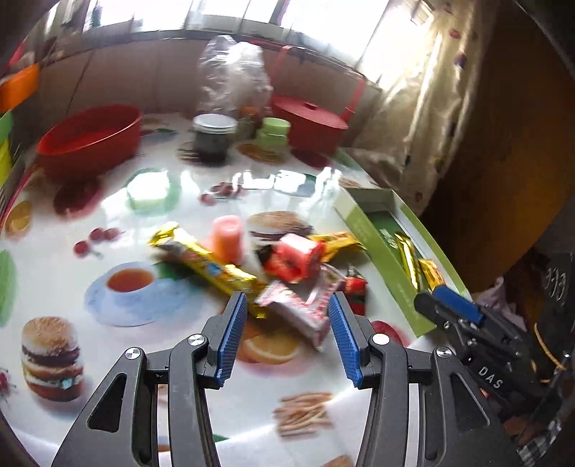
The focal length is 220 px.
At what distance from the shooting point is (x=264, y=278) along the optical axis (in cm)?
22.5

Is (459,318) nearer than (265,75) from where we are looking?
Yes

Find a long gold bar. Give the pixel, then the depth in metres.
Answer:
[207,262], 0.189 metres

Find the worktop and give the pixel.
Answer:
(54, 273)

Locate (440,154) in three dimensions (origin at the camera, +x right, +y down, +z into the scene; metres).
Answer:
(0.548, -0.305, 0.595)

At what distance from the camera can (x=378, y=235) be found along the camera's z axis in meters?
0.28

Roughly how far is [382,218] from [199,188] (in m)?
0.31

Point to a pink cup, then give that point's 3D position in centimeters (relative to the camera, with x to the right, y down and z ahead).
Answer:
(226, 237), at (-5.4, -0.3, 19.8)

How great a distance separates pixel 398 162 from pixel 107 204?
81.8 centimetres

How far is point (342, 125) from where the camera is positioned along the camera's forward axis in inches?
18.91

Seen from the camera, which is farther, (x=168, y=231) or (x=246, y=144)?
(x=246, y=144)

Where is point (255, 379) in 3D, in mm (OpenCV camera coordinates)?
(-25, 116, 158)

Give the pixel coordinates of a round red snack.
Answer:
(298, 257)

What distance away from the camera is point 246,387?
0.15 metres

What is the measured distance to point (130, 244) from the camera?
0.19 meters

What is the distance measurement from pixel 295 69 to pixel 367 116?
0.36 meters

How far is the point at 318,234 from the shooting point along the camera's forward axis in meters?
0.30

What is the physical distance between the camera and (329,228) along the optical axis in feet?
1.02

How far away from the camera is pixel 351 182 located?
43.3 cm

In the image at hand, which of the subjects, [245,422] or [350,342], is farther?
[245,422]

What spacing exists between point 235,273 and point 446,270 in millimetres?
350
